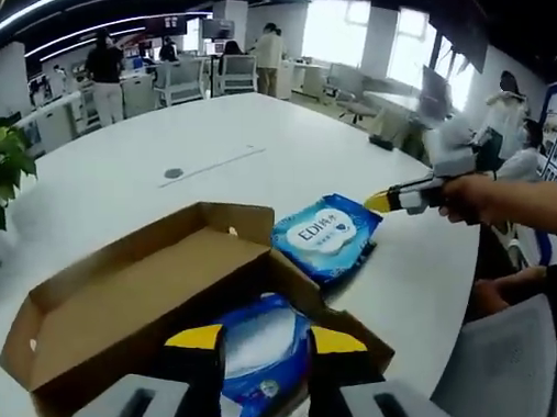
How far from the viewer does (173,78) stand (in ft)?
6.569

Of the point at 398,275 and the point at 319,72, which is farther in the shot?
the point at 319,72

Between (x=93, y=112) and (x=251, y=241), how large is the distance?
2904 millimetres

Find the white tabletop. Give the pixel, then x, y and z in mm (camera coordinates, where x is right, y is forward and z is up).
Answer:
[235,171], at (-91, 488, 79)

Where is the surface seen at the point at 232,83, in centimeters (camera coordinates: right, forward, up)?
(-57.2, 262.7, 160.8)

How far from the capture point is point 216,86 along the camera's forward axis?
2.708 meters

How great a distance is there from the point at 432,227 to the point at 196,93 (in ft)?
8.610

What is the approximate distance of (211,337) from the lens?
0.282 ft

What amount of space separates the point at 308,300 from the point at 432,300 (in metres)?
0.236

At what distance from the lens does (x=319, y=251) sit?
28.5 cm

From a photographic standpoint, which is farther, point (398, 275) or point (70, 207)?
point (70, 207)

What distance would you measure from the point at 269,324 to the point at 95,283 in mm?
234

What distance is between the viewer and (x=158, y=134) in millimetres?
628

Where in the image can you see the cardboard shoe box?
(142, 297)

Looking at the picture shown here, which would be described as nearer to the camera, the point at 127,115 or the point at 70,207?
the point at 70,207

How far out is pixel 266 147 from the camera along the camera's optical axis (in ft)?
1.956

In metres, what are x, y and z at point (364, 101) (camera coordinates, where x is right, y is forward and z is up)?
(1.099, 2.593, 1.373)

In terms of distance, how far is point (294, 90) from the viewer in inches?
167.32

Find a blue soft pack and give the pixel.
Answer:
(257, 358)

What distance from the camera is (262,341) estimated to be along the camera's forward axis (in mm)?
177
